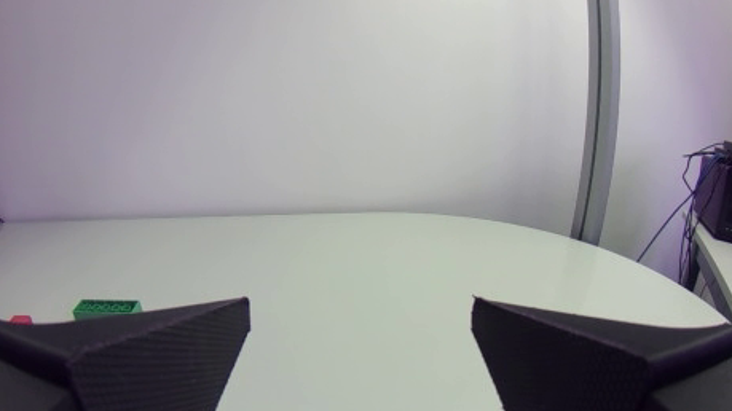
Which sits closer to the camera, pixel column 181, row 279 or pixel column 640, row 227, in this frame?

pixel column 181, row 279

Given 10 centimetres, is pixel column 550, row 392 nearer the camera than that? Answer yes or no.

yes

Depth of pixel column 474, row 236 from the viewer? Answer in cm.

66.3

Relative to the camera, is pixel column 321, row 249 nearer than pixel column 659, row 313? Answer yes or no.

no

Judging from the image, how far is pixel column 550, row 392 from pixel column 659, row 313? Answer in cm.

49.3

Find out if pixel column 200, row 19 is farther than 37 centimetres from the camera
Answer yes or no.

yes

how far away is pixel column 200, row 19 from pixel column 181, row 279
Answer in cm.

54.7

